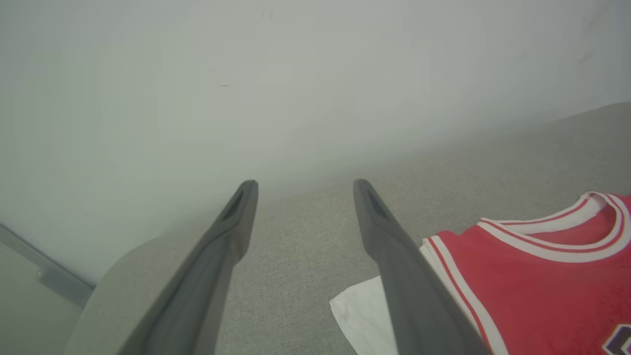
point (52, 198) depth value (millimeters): 498
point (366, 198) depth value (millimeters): 91
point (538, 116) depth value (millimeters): 636
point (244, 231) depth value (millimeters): 83
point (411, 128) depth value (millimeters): 577
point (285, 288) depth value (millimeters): 276
